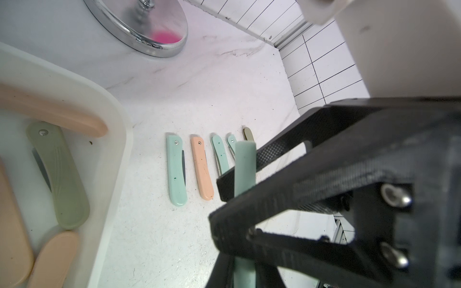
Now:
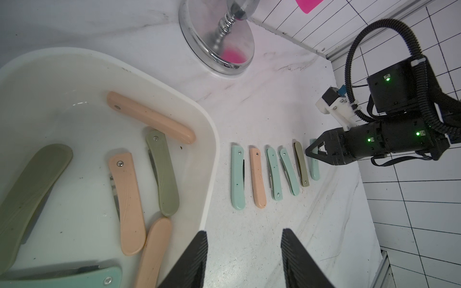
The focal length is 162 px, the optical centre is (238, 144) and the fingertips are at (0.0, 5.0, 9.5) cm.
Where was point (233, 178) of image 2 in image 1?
[170, 172]
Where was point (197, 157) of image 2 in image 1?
[111, 153]
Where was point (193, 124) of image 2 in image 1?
[99, 111]
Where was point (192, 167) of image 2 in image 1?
[105, 166]
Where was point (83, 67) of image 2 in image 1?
out of view
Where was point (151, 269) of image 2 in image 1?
out of view
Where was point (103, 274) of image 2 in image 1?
out of view
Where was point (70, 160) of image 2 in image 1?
out of view
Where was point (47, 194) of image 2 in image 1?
out of view
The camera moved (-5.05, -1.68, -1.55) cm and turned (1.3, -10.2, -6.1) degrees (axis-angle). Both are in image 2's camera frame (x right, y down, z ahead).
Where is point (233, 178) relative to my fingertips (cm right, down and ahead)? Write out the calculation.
Match in image 1: (170, 172)
Lens distortion: small
Without the rotation = (170, 172) rotated by (-1.3, 10.2, 6.1) degrees = (199, 169)
Parallax in x = 199 - 233 = -34 px
Pixels from centre = 199 - 238 = -39 px
Depth = (focal length · move right - pixels from centre · move ahead) / parallax = (162 · (-5.05) - (-39) · (-1.55)) / (-34) = (-818.1 - 60.45) / (-34) = -878.55 / (-34) = 25.8 cm
Right of the camera ≈ -0.7 cm
Down from the camera ≈ 5.1 cm
From the fingertips = (right, down, depth) - fingertips = (-0.7, 5.1, 25.8) - (0.0, 5.0, 9.5) = (-0.7, 0.1, 16.3) cm
Would the fingertips close on that exact spot? no
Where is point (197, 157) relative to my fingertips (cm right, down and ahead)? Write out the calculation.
Match in image 1: (111, 153)
Lens distortion: small
Without the rotation = (111, 153) rotated by (-1.3, 10.2, 6.1) degrees = (152, 145)
Parallax in x = 152 - 197 = -45 px
Pixels from centre = 152 - 238 = -86 px
Depth = (focal length · move right - pixels from centre · move ahead) / parallax = (162 · (-5.05) - (-86) · (-1.55)) / (-45) = (-818.1 - 133.3) / (-45) = -951.4 / (-45) = 21.1 cm
Right of the camera = (x - centre x) · depth / focal length = (197 - 238) · 21.1 / 162 = -5.3 cm
Down from the camera = (y - centre y) · depth / focal length = (157 - 144) · 21.1 / 162 = 1.7 cm
From the fingertips = (right, down, depth) - fingertips = (-5.3, 1.7, 21.1) - (0.0, 5.0, 9.5) = (-5.3, -3.3, 11.6) cm
Would the fingertips close on that exact spot? no
